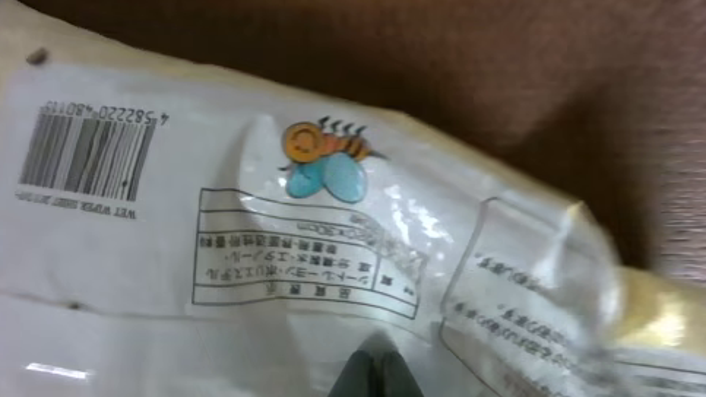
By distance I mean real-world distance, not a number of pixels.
(1) Q: distance between the spot at pixel x=474, y=327 and the spot at pixel x=595, y=172?
Solution: 4.7 cm
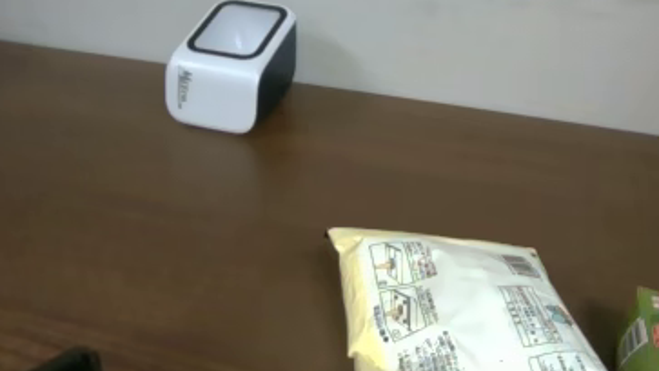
(2) Q: distance between the spot at pixel x=589, y=250 and the spot at pixel x=318, y=335?
Solution: 20.7 cm
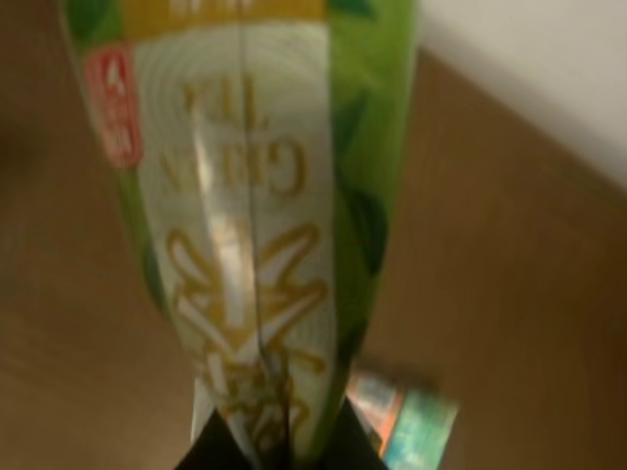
(3) Q: distance between the spot at pixel x=41, y=103 and the spot at pixel x=483, y=280?
Solution: 42.0 cm
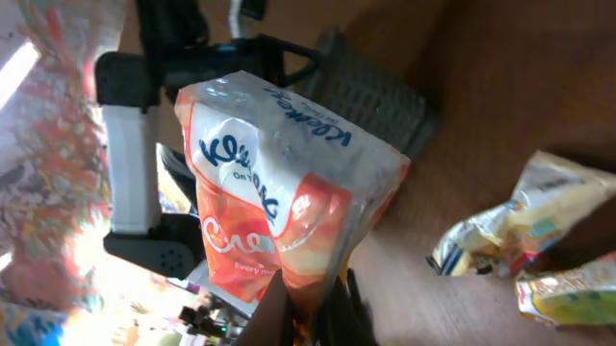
(4) Q: distance between the spot at pixel x=468, y=129 and the spot at pixel x=31, y=147?
Solution: 284.0 cm
